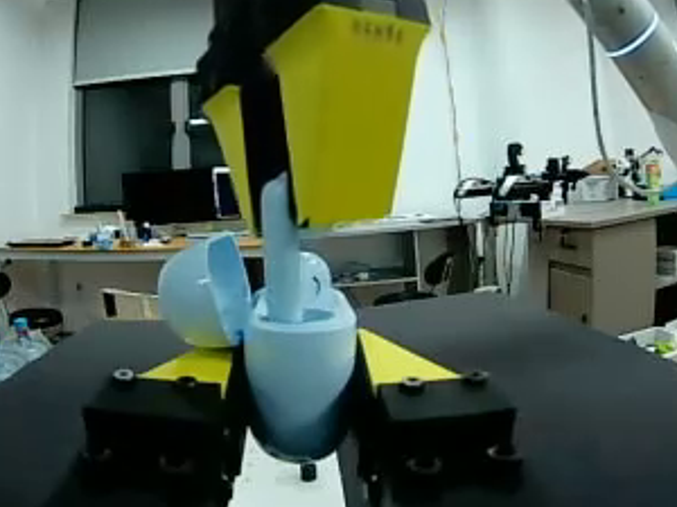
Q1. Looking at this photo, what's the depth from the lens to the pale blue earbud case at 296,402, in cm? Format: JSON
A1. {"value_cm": 9.3}

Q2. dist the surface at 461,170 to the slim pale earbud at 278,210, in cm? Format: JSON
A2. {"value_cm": 314.3}

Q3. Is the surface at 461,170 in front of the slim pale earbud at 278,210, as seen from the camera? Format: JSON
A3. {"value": false}

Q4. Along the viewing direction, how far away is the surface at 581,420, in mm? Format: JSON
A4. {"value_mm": 322}

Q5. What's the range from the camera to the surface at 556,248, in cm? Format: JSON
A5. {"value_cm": 197.4}

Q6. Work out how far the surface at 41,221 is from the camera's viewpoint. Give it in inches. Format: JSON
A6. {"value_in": 110.2}

